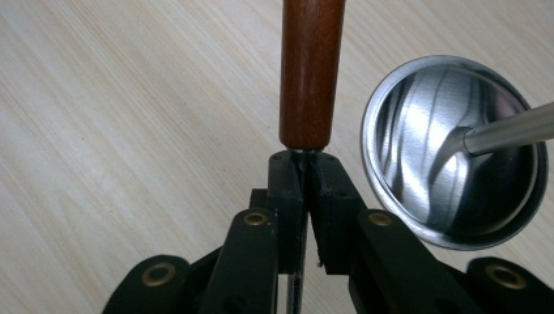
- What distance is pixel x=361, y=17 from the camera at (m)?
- 0.224 meters
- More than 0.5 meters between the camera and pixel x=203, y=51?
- no
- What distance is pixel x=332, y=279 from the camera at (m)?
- 0.188 meters
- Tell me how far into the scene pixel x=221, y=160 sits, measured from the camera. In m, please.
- 0.195 meters
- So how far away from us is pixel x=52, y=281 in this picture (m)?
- 0.172 meters
